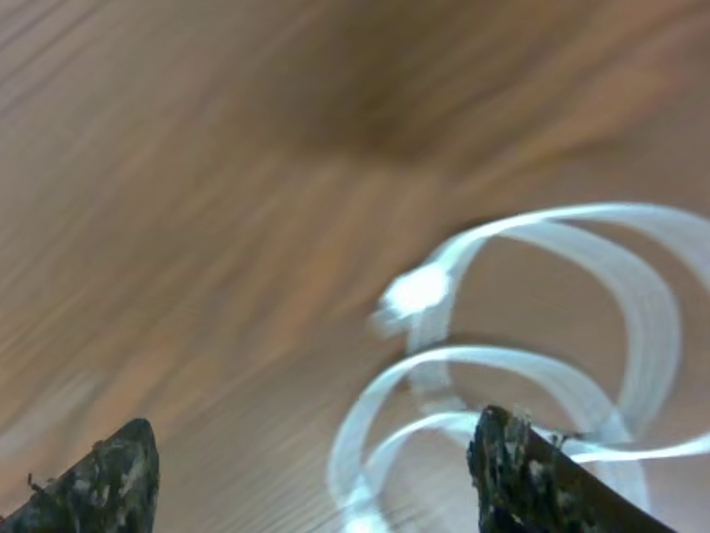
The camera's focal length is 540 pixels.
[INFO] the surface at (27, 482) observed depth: 264 mm
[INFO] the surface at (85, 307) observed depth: 263 mm
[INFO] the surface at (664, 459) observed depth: 214 mm
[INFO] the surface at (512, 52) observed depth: 232 mm
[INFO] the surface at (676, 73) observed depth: 221 mm
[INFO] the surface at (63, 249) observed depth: 267 mm
